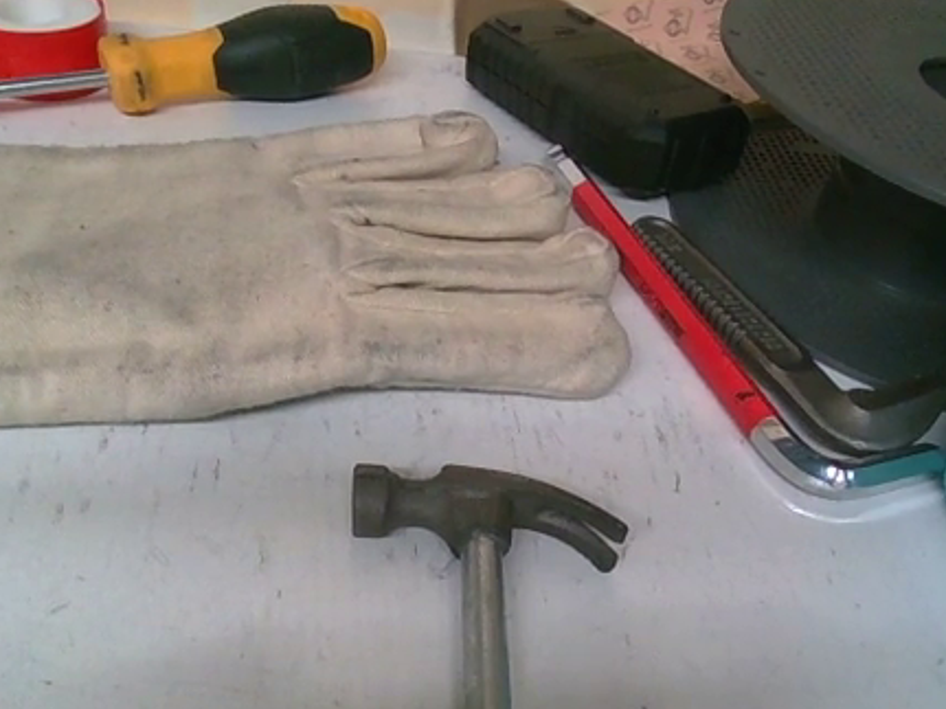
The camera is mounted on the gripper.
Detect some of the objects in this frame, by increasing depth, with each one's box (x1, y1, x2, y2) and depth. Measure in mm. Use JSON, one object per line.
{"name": "red pencil", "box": [551, 147, 773, 439], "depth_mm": 263}
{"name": "black electronic device", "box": [465, 7, 751, 198], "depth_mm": 309}

